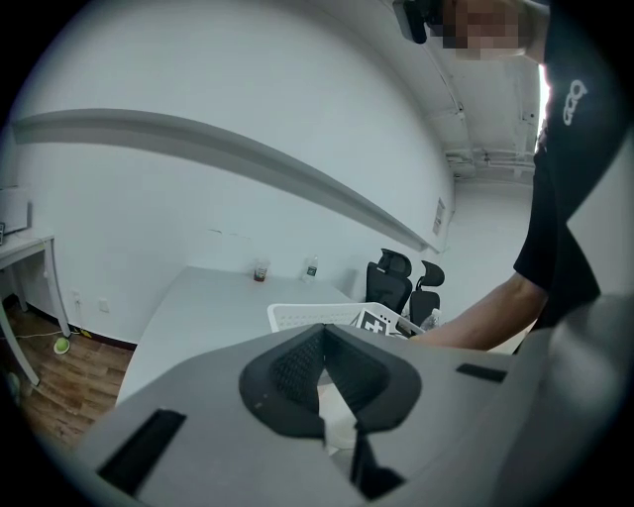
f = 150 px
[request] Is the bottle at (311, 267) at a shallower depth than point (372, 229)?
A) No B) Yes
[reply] B
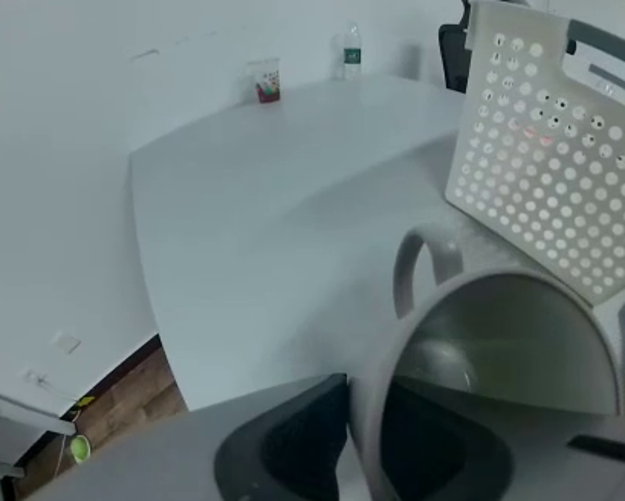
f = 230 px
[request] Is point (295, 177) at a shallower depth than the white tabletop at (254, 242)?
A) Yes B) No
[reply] B
